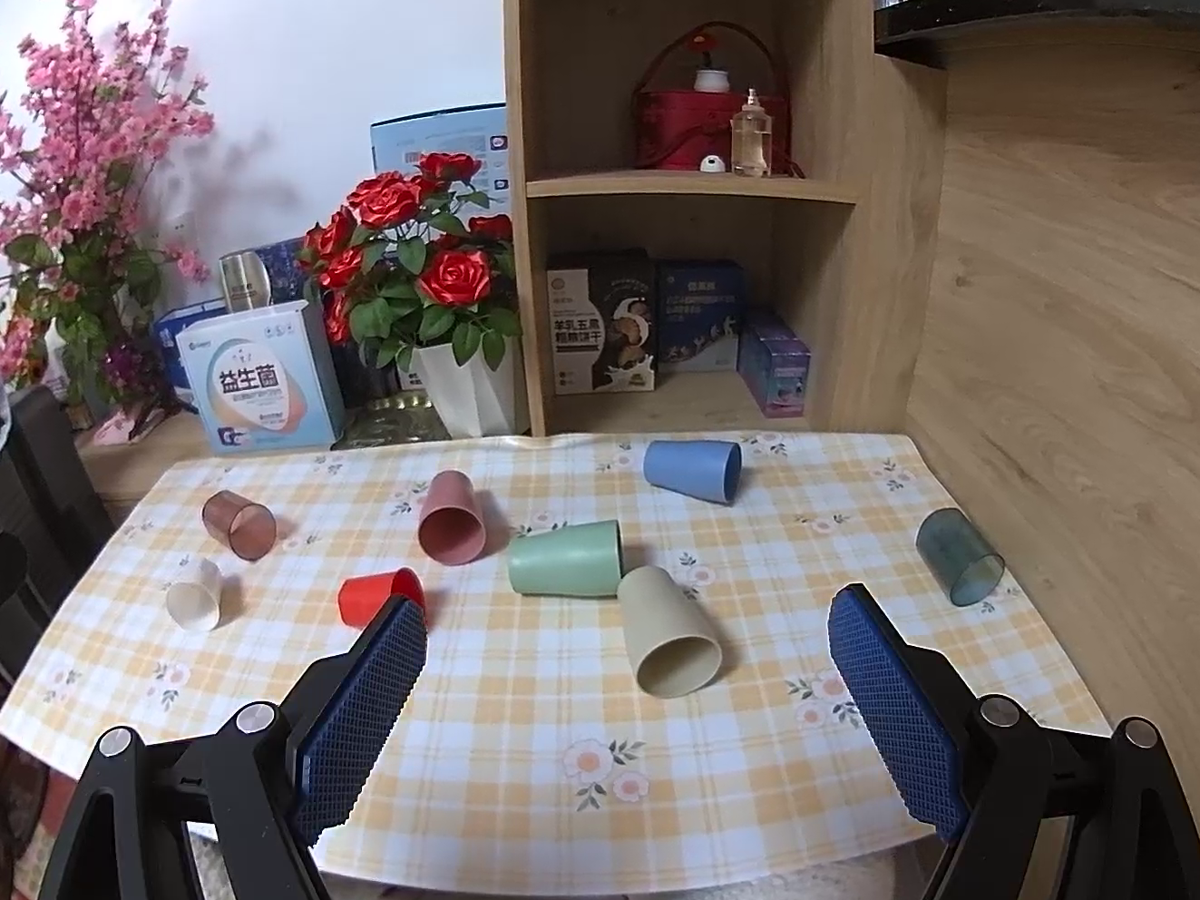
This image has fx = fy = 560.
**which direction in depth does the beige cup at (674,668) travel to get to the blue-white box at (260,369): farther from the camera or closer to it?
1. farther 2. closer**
1

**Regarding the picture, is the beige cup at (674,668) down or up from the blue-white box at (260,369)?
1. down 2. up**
1

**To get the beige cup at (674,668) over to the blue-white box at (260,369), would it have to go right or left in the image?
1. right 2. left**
2

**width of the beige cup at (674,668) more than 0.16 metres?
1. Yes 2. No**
2

